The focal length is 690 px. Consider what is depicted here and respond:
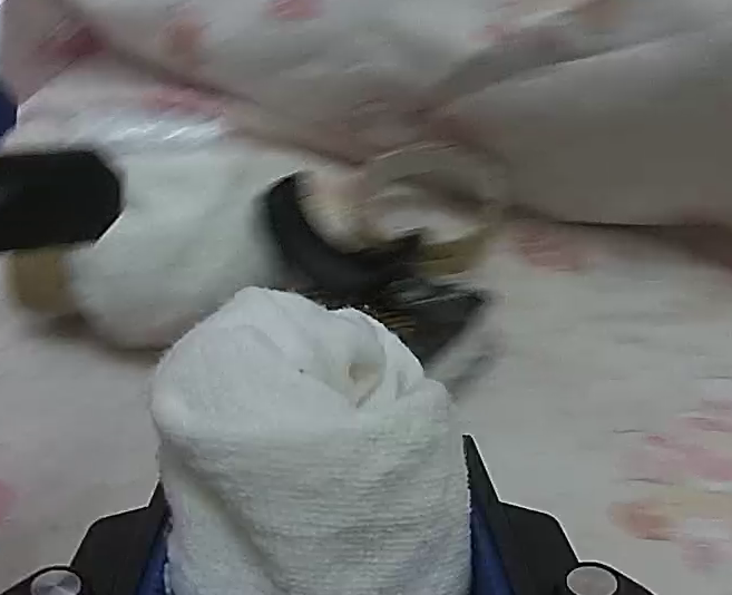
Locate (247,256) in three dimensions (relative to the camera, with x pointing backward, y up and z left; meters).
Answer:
(-0.199, 0.012, 0.035)

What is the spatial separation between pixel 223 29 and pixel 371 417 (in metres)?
0.24

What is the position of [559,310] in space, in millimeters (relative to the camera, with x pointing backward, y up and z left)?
(-217, -4, -63)

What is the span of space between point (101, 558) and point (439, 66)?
0.19 meters

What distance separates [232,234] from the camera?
198 millimetres

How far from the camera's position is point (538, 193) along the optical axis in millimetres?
234

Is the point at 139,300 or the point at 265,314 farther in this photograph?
the point at 139,300

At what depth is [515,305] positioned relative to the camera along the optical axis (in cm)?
21.9

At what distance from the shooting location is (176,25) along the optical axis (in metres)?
0.29

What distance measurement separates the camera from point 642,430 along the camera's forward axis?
178 millimetres

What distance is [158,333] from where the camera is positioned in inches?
7.50

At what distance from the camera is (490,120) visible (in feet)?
0.74

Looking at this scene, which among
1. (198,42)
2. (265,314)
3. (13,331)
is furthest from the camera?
(198,42)

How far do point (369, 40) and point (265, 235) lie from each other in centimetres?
8.8

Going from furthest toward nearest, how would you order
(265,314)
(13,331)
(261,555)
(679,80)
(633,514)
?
(13,331) > (679,80) > (633,514) > (265,314) > (261,555)

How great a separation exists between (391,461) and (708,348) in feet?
0.50

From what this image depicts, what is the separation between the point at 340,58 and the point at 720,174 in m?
0.14

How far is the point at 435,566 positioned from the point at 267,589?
22mm

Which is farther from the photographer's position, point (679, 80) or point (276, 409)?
point (679, 80)

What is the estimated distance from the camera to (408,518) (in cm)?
8.2

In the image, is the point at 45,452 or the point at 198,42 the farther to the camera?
the point at 198,42

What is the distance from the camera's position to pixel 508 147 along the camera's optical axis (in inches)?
8.93

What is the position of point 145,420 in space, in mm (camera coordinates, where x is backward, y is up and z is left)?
(-185, -35, 62)
